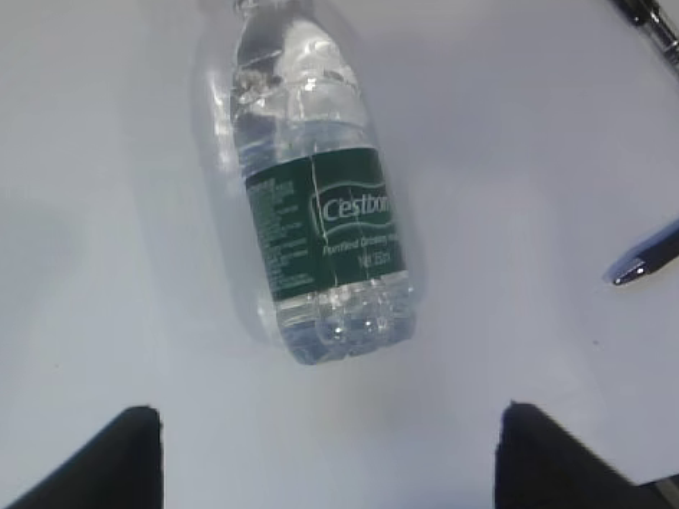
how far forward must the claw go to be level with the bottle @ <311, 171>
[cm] ~17.4 centimetres
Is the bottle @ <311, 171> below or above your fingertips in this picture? above
